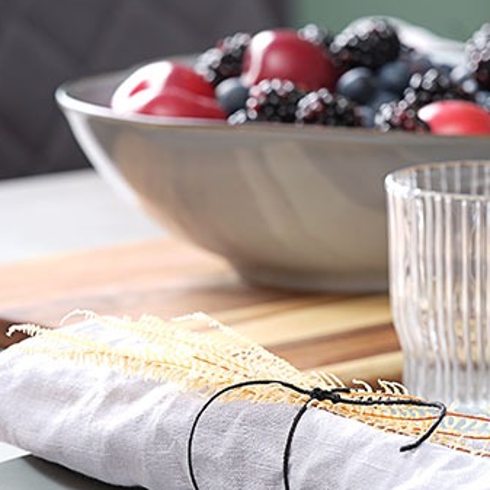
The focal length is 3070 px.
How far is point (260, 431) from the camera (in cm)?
92.8
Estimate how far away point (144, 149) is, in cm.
118.3
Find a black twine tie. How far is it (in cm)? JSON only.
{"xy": [288, 442], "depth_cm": 91.6}
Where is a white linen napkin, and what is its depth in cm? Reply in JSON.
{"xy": [368, 464], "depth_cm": 90.8}
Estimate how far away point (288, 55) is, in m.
1.242
